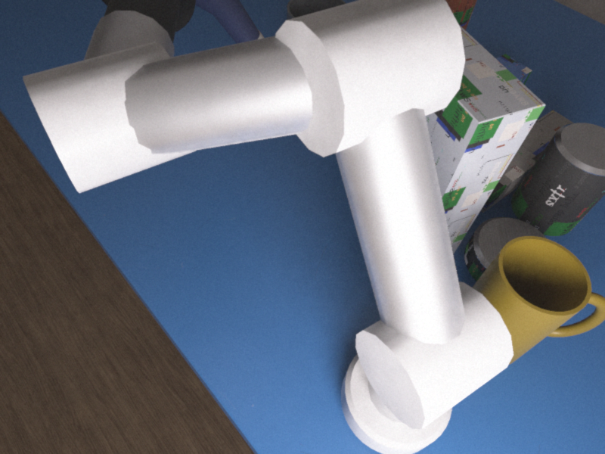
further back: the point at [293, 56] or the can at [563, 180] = can at [563, 180]
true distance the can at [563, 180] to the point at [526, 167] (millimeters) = 82
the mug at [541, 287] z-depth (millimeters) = 402
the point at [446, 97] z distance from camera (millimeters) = 236
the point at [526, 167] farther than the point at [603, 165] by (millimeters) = 99
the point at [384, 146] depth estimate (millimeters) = 226
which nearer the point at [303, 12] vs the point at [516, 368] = point at [516, 368]
